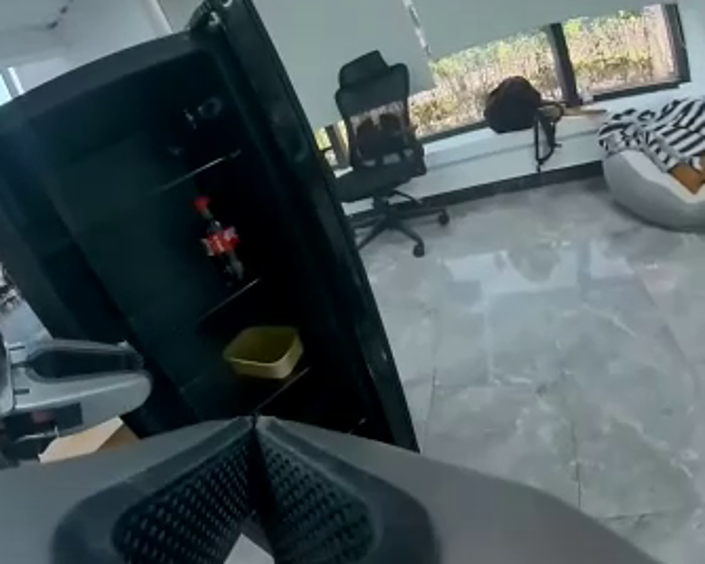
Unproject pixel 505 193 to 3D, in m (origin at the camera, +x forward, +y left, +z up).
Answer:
(2.043, -1.006, 0.554)

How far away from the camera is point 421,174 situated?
5.764 ft

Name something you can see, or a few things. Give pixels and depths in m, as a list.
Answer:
- container (262, 351): 0.649 m

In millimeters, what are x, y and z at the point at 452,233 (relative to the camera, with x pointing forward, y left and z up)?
(1836, -570, 268)

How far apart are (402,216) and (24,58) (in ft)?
11.76

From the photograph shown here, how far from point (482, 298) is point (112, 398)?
4.414ft

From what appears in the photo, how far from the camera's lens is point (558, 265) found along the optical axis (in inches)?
52.63

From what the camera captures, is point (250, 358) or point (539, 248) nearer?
point (250, 358)

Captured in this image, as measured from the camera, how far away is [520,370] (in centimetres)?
99.3

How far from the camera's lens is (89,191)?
386 millimetres

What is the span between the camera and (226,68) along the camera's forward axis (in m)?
0.33

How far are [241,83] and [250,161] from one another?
105 mm

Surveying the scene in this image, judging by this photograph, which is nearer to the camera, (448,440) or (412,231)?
(448,440)

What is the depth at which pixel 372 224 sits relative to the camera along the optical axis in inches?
81.83

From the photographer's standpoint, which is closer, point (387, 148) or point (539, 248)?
point (539, 248)

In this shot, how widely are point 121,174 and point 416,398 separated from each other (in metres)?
1.00

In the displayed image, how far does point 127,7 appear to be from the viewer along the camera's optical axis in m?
1.64

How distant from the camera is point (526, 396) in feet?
3.01
